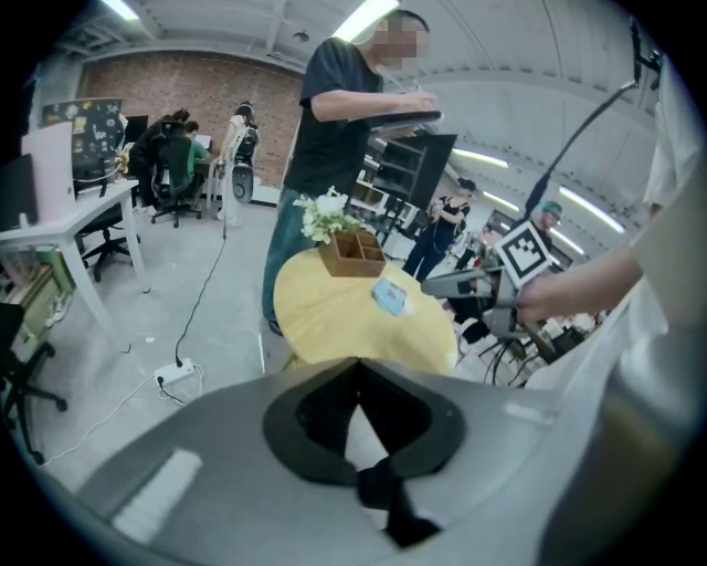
[request] Checking: how far is the surface at (381, 163) from my camera right now (cm)? Format: JSON
[reply] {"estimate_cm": 203.5}
[request] Could you estimate how far the surface at (325, 135) is from the camera (cm)? Format: JSON
[reply] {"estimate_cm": 50.9}
[request] For this image, determine the depth of the light blue packet at (390, 295). (in cm) Format: JSON
[reply] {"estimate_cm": 51.2}
[request] What's the depth to the surface at (432, 306) (cm)? Format: JSON
[reply] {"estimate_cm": 59.7}
